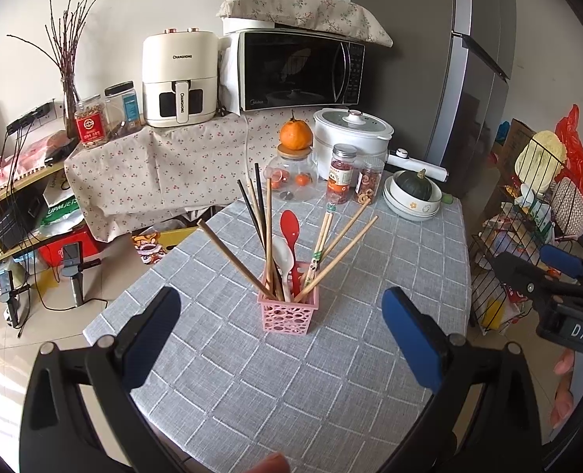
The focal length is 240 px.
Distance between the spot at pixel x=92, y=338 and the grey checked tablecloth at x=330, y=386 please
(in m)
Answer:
0.404
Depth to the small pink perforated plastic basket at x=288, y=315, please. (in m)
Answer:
0.316
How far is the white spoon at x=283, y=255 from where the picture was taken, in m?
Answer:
0.332
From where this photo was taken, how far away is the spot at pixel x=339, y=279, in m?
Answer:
0.443
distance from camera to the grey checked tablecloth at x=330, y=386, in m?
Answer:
0.300
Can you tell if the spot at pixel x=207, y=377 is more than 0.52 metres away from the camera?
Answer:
No.
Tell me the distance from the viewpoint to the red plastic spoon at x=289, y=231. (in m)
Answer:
0.329
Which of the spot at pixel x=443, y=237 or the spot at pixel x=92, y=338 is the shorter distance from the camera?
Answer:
spot at pixel x=92, y=338
